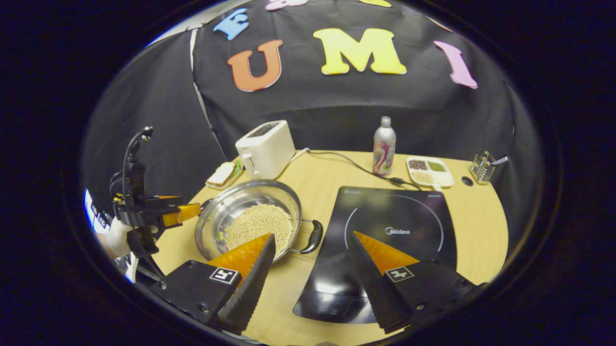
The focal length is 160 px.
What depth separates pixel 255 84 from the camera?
0.507 m

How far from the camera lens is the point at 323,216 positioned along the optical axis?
0.354 m

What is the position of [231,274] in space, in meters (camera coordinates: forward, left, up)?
(0.062, 0.044, -0.064)

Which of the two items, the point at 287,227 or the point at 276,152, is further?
the point at 276,152

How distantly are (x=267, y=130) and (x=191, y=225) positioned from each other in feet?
1.592

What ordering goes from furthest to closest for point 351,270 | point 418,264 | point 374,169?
point 374,169
point 351,270
point 418,264

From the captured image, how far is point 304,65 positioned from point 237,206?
601 millimetres

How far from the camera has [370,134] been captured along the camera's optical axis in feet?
1.763

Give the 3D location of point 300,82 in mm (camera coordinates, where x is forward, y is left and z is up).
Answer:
(476, 33, 404)

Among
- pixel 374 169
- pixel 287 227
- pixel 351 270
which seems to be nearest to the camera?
pixel 351 270

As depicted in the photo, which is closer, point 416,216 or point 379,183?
point 416,216

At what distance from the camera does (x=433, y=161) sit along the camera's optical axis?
41.0 centimetres

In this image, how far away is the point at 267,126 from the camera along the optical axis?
0.548m

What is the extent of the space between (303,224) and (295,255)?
8.8 cm

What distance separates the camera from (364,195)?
0.339m

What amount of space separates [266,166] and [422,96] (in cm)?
61.7

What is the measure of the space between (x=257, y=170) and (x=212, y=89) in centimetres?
58.2

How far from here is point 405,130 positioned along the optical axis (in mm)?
472

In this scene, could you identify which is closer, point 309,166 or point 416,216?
point 416,216

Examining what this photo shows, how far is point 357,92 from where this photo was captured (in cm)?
44.5

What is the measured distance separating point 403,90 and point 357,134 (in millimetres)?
277

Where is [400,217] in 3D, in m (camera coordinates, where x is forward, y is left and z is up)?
(0.269, -0.192, -0.098)

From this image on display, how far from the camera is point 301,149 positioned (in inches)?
26.21
